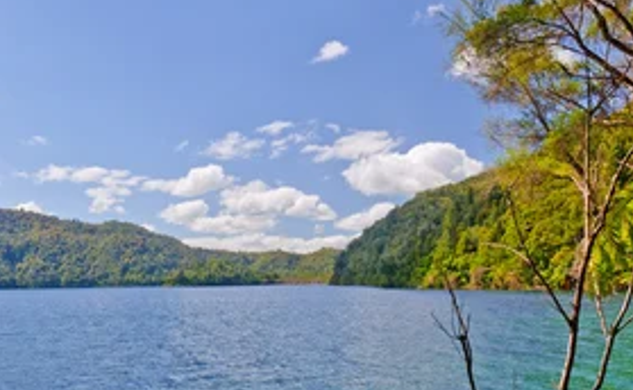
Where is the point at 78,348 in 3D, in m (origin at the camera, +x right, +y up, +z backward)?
(-20.16, -13.00, -45.70)

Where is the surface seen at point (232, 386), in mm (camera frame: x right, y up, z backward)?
(-4532, -10245, -29316)

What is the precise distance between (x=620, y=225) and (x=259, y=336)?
53.2 m

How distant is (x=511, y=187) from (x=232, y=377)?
26.2 meters

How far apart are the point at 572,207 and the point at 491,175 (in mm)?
3439

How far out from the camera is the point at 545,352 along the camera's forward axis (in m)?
36.6

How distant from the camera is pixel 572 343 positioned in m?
1.95

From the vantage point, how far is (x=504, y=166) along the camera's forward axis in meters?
11.3

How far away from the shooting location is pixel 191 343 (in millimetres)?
49585

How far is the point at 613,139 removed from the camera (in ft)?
27.3

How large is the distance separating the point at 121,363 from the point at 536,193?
114ft

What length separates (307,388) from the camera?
28017mm

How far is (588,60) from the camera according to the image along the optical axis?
23.3ft

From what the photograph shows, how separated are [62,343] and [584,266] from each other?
178 ft

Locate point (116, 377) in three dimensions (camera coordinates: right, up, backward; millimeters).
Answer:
(-11926, -10922, -32265)

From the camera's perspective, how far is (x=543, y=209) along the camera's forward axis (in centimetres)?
1019

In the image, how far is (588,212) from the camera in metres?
2.30
